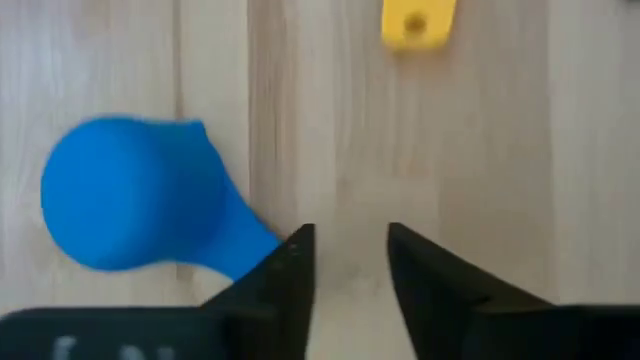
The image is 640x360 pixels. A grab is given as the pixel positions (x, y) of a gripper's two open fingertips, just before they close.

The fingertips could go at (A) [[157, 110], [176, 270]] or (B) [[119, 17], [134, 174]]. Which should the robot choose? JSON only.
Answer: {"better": "A", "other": "finger_hits_object"}

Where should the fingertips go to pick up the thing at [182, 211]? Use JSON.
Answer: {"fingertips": [[142, 105], [157, 279]]}

